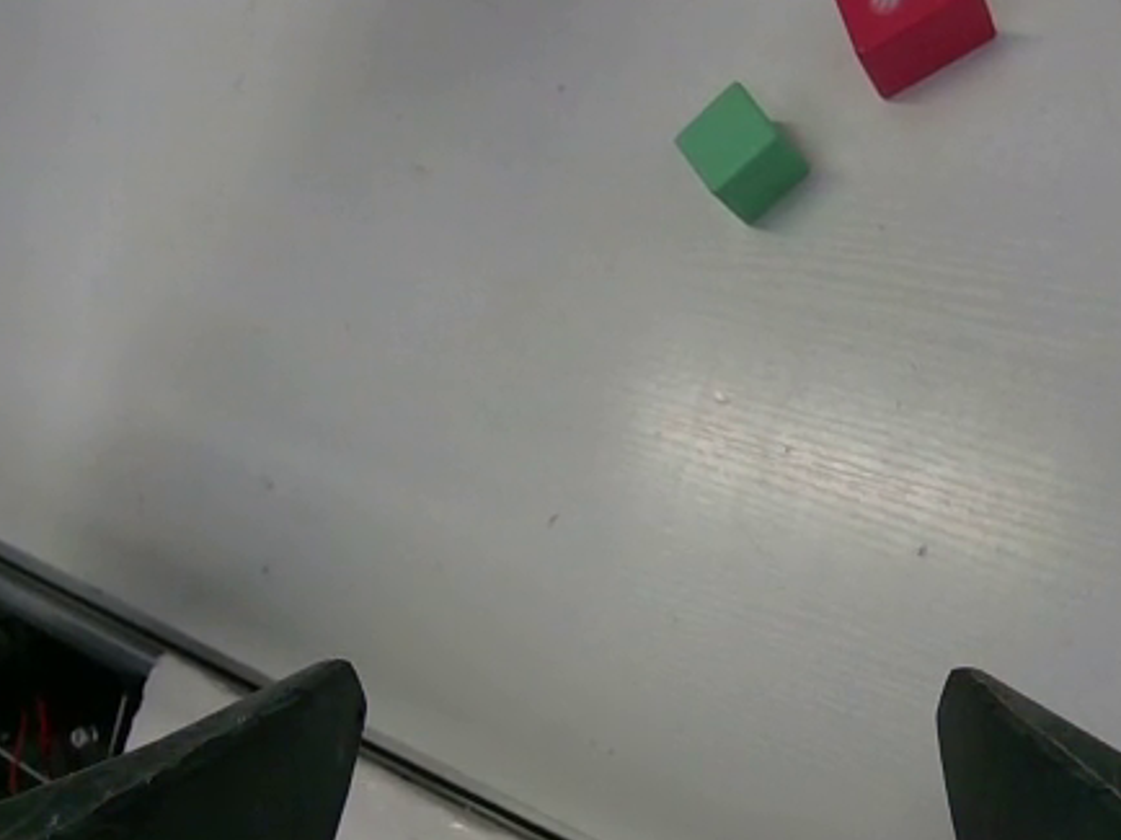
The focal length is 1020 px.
Width of the G-marked green cube located at (732, 146) greater than 70 millimetres? Format: JSON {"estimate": false}
